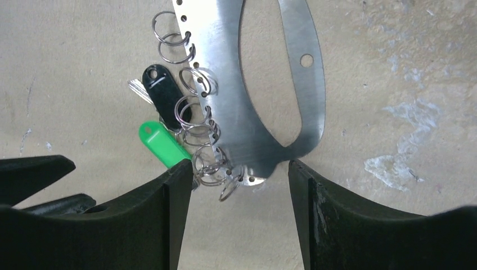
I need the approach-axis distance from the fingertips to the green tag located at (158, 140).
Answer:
Around 1.1 in
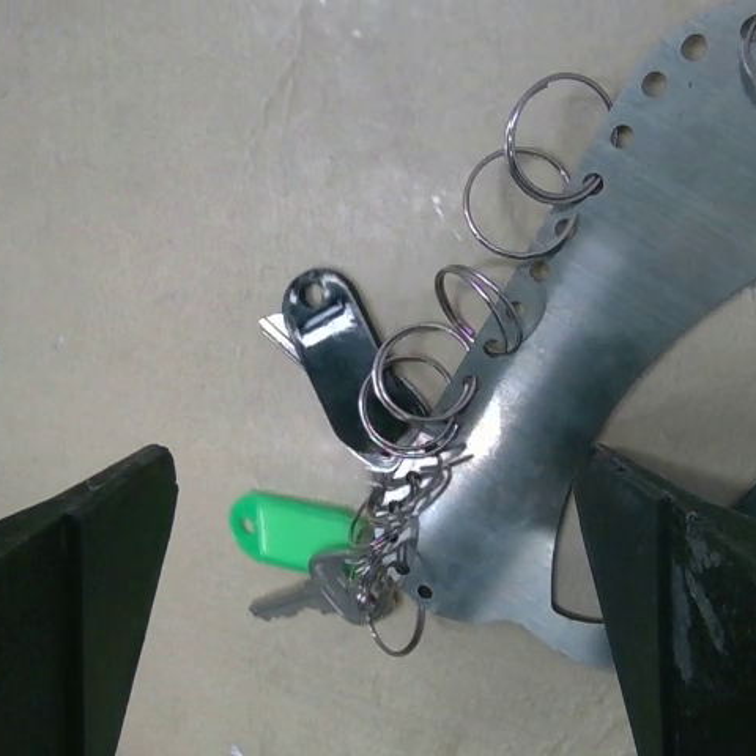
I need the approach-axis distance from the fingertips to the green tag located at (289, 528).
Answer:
Around 0.4 in
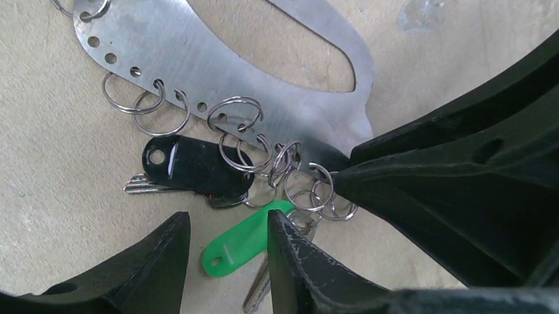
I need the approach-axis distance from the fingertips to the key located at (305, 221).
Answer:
Around 0.6 in
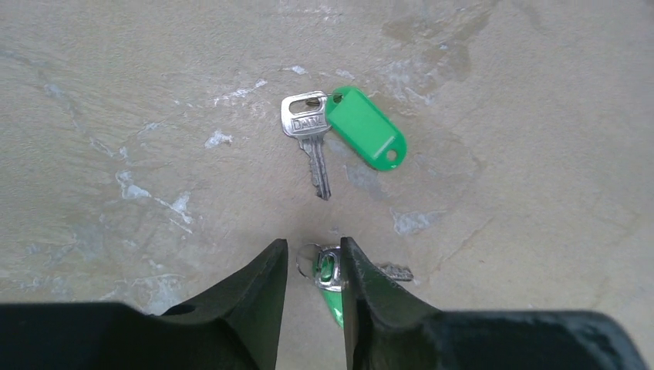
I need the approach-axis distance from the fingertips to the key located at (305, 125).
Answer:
Around 2.0 in
